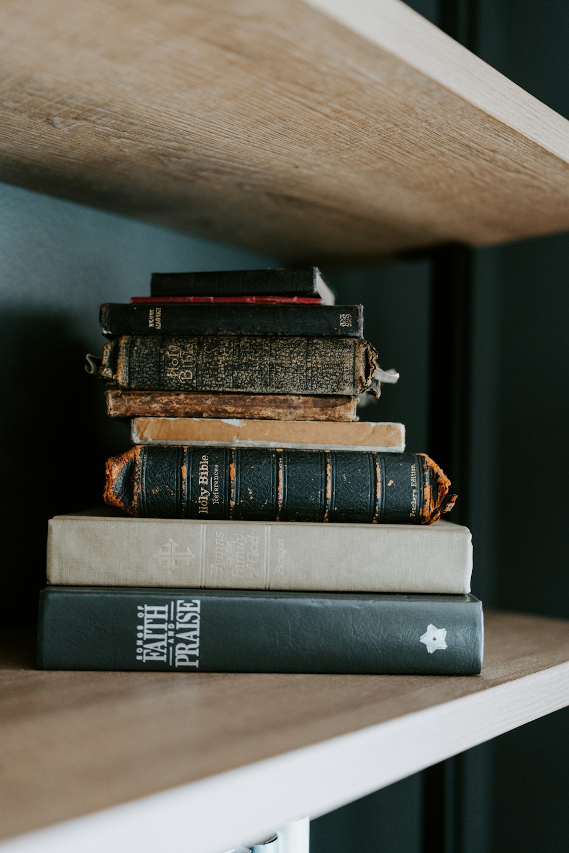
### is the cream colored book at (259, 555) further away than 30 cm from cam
yes

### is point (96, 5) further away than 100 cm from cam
no

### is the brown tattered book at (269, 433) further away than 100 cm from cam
no

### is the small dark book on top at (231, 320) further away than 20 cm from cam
yes

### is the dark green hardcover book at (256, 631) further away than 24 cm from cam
yes

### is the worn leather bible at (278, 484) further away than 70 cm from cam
no

